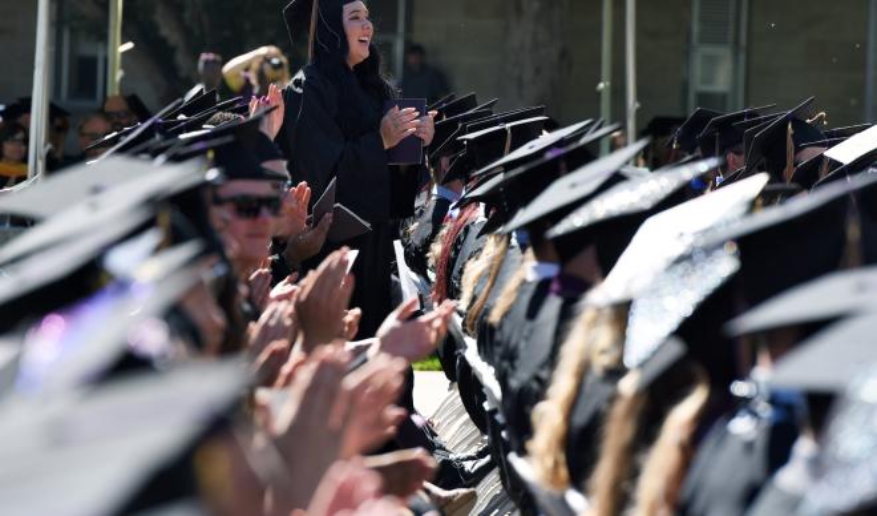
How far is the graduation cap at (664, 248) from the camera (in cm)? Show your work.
Endpoints: (587, 306), (760, 173)
True size: about 42.5 cm
Size in the image = sqrt((760 - 587)^2 + (306 - 173)^2) = 218 px
Focal length: about 3580 px
Depth = focal length * true size / size in the image = 3580 * 42.5 / 218 = 697.9 cm
